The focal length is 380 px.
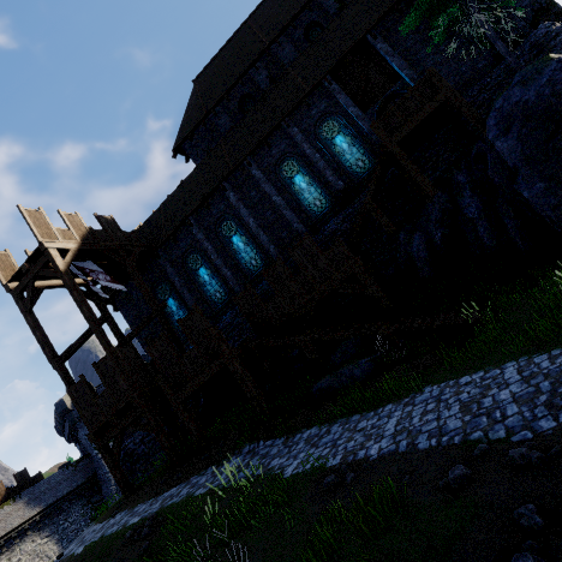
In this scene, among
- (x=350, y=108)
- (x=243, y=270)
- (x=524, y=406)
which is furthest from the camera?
(x=243, y=270)

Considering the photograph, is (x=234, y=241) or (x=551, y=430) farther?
(x=234, y=241)

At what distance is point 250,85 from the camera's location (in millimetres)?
24651

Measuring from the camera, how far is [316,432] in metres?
11.3

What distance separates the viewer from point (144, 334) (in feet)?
83.6

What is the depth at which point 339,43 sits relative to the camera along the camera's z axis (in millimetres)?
19185

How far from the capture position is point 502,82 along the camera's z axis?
617 inches

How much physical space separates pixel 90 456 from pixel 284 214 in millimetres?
42279

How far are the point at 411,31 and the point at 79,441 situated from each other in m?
56.8

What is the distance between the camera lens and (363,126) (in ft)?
60.5

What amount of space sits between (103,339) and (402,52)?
19.2m

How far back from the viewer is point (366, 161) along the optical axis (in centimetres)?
1897

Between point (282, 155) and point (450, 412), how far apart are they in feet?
54.4

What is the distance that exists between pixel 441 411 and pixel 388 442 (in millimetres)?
1268

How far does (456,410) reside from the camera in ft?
24.5

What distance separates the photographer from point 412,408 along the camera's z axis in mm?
8903

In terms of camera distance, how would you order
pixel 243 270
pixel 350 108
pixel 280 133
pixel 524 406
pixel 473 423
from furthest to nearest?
1. pixel 243 270
2. pixel 280 133
3. pixel 350 108
4. pixel 473 423
5. pixel 524 406

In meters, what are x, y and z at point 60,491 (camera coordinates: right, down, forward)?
(-22.96, 22.13, 44.96)

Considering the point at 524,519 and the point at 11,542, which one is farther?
the point at 11,542

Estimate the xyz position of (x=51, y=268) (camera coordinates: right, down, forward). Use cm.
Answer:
(-1082, -69, 1958)

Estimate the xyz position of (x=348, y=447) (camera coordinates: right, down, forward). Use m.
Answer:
(1.60, 3.76, 8.90)

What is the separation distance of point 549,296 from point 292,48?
68.5 feet

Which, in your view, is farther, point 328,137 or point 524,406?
point 328,137
